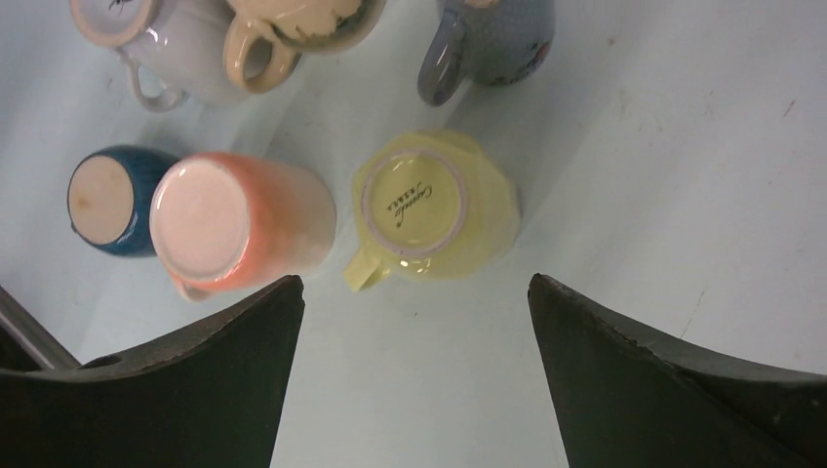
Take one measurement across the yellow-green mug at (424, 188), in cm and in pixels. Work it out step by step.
Real span ≈ 6.5 cm
Opposite edges: (417, 132), (436, 278)
Span in pixels = √((436 - 417)² + (278 - 132)²) = 147 px
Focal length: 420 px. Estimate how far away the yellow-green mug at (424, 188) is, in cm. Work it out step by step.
Distance from the camera = focal length · real span / span in pixels = 420 · 6.5 / 147 = 18.6 cm
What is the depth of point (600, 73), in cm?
25.9
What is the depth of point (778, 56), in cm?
23.3
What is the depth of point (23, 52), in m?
0.400
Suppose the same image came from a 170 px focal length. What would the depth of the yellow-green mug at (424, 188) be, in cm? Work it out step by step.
Distance from the camera = focal length · real span / span in pixels = 170 · 6.5 / 147 = 7.5 cm
